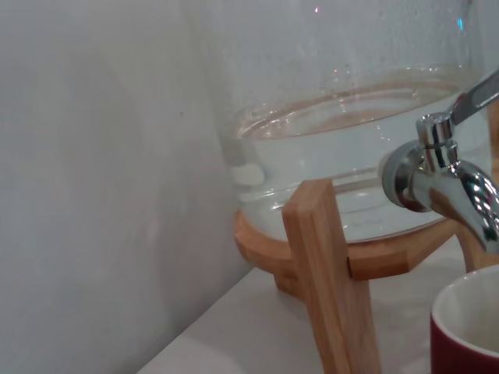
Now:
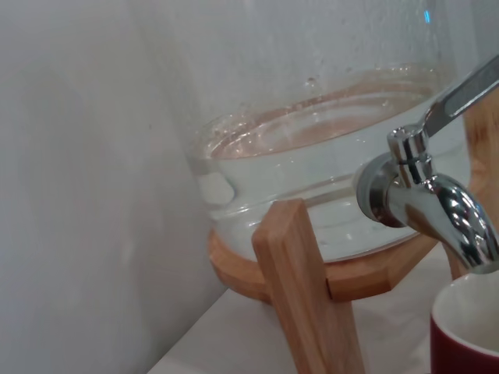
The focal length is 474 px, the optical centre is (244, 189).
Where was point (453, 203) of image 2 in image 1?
[475, 188]
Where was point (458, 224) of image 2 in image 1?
[479, 207]
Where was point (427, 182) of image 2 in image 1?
[451, 167]
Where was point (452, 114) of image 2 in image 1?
[478, 105]
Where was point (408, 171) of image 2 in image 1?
[434, 155]
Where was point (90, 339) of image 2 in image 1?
[113, 311]
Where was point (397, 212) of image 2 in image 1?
[420, 196]
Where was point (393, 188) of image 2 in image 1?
[417, 173]
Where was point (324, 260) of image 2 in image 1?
[347, 240]
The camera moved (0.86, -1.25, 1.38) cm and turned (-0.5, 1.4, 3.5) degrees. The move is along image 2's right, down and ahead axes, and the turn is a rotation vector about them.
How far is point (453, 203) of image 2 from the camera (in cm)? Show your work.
Match in image 1: (475, 188)
Lens distortion: small
With the camera's turn undone = (475, 188) rotated by (0.5, -1.4, -3.5) degrees = (460, 170)
Shift in y = 170 - 203 = -33 px
Pixels from centre = 170 - 189 = -19 px
Depth = (focal length * move down - pixels from centre * move ahead) / shift = (474 * (-1.25) - (-19) * 1.38) / (-33) = (-592.5 - (-26.22)) / (-33) = -566.28 / (-33) = 17.2 cm
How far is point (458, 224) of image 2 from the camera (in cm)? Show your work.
Match in image 1: (479, 207)
Lens distortion: small
With the camera's turn undone = (479, 207) rotated by (0.5, -1.4, -3.5) degrees = (465, 189)
Shift in y = 189 - 224 = -35 px
Pixels from centre = 189 - 189 = 0 px
Depth = (focal length * move down - pixels from centre * move ahead) / shift = (474 * (-1.25) - 0 * 1.38) / (-35) = (-592.5 - 0) / (-35) = -592.5 / (-35) = 16.9 cm
